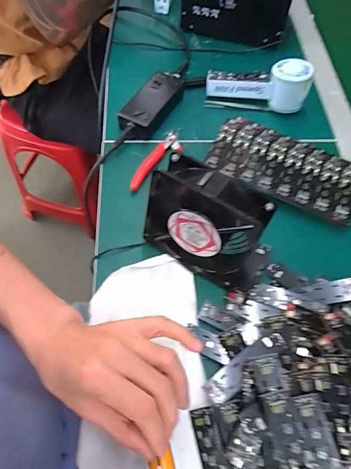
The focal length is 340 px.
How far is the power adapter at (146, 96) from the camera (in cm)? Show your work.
Edges: (178, 74), (132, 123)
Real span ≈ 10.0 cm
Apparent span = √((178 - 132)² + (123 - 74)²) = 67 px
Depth = focal length × real span / apparent span = 340 × 10.0 / 67 = 50.7 cm
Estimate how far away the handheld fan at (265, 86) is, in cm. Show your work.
Edges: (205, 83), (311, 86)
Real span ≈ 15.8 cm
Apparent span = √((311 - 205)² + (86 - 83)²) = 106 px
Depth = focal length × real span / apparent span = 340 × 15.8 / 106 = 50.7 cm
